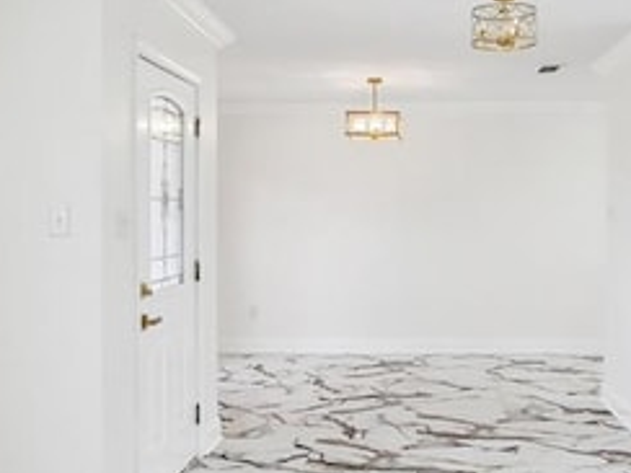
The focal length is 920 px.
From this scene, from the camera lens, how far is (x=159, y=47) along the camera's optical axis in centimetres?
439

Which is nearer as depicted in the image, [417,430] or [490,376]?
[417,430]

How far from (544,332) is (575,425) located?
9.88 ft

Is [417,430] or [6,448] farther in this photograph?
[417,430]

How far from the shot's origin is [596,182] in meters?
8.78

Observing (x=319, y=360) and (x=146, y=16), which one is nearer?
(x=146, y=16)

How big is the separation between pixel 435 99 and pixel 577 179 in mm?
1608

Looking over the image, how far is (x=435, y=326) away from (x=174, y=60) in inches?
199

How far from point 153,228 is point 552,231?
5.30m

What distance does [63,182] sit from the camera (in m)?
3.67

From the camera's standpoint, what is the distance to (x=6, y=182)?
3688 mm

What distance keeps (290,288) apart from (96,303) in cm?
550

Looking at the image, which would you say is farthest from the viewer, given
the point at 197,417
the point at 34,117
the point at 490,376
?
the point at 490,376

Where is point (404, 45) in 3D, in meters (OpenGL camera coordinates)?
(0.60, 1.27, -6.05)

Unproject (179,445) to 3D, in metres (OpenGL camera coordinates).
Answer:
(-0.69, -1.09, -4.89)

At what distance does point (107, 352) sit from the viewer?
3.71 metres

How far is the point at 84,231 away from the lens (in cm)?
366

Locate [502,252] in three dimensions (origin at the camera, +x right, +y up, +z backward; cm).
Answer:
(185, -15, -891)

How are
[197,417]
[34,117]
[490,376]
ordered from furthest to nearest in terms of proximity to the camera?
1. [490,376]
2. [197,417]
3. [34,117]

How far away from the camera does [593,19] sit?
508 cm

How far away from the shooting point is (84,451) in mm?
3672

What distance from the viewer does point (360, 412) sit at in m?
6.46

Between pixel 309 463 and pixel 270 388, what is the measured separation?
2.20 meters
